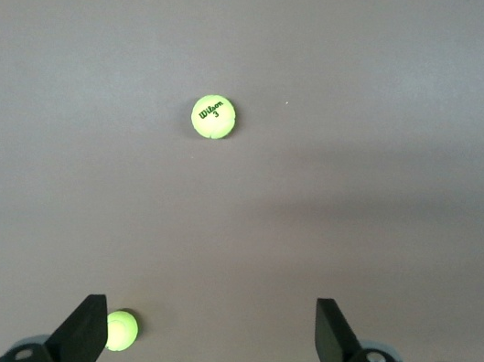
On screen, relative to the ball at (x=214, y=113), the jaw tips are lower.
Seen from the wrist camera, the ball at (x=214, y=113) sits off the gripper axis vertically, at 13.5 cm up.
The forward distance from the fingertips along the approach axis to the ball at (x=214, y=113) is 38.4 cm.
